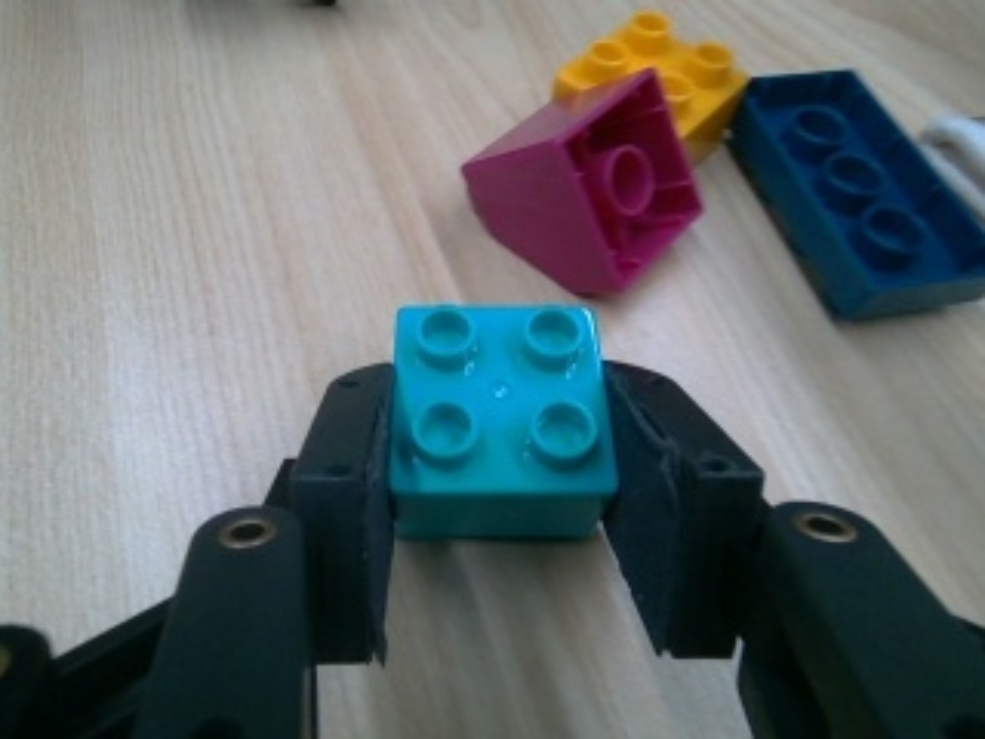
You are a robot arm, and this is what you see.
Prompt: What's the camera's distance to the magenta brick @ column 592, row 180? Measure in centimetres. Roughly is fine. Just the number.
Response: 13

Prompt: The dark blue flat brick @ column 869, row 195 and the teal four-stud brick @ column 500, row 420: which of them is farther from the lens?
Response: dark blue flat brick

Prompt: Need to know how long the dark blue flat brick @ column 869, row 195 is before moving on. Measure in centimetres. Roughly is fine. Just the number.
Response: 6

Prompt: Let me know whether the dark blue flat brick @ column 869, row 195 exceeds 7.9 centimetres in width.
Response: No.

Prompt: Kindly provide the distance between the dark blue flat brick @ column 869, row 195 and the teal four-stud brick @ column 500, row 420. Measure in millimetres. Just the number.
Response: 108

